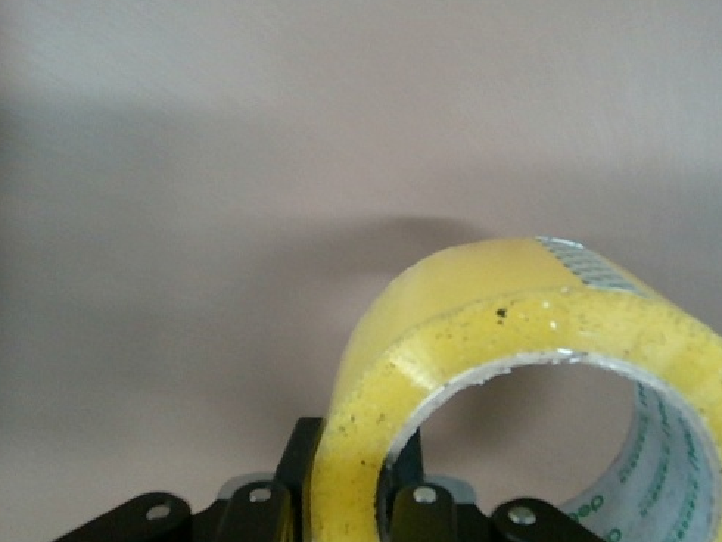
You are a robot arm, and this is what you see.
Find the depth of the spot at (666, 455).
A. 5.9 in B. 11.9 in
A
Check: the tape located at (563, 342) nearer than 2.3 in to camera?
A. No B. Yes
A
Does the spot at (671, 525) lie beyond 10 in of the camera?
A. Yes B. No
B
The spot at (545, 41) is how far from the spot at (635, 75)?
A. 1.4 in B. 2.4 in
A
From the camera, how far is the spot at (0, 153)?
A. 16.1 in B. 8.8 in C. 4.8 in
B
